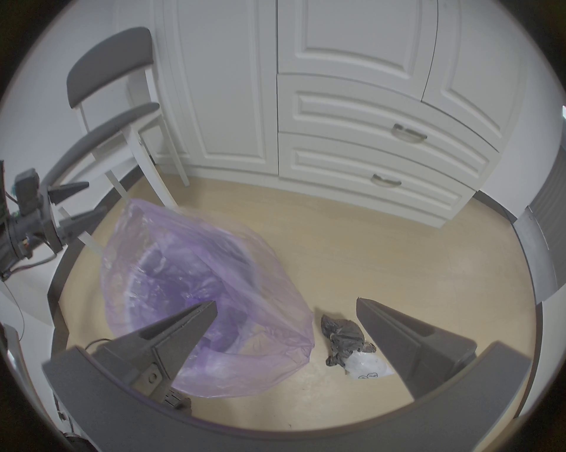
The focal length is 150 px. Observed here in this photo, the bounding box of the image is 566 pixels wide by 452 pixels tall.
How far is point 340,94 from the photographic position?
312 millimetres

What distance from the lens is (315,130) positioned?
16.39 inches

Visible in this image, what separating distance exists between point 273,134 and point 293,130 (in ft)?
0.238

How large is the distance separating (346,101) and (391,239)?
49.5 cm

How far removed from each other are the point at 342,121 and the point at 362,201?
0.330 metres

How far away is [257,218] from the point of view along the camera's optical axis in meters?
0.570

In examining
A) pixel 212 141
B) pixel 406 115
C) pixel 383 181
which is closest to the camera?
pixel 406 115

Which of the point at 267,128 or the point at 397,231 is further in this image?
the point at 397,231

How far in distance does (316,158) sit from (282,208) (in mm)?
228

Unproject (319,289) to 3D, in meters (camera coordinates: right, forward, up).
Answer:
(0.104, 0.414, -0.181)

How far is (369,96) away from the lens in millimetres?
290

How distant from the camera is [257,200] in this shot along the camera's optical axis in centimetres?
63.0

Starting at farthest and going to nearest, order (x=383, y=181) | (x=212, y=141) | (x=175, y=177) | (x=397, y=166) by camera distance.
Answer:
(x=175, y=177) → (x=212, y=141) → (x=383, y=181) → (x=397, y=166)

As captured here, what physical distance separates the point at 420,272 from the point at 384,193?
32.1cm

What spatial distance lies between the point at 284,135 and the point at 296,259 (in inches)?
15.96

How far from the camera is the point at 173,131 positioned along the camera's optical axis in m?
0.526

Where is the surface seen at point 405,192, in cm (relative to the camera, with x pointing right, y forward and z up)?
(45.7, 46.9, 12.8)

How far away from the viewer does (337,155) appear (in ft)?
1.512

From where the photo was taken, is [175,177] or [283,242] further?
[175,177]

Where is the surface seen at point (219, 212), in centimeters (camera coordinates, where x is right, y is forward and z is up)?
(-26.0, 59.3, 5.8)

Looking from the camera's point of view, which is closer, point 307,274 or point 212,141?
point 307,274

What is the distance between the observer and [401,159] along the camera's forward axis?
1.271ft

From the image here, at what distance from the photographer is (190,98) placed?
1.308ft
